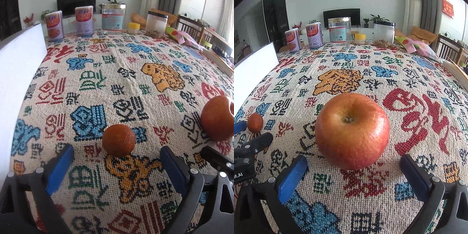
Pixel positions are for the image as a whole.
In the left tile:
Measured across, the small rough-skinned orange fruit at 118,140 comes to 31 millimetres.
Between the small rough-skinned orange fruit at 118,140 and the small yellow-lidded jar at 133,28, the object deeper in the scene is the small yellow-lidded jar.
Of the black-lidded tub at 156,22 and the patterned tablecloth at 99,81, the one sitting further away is the black-lidded tub.
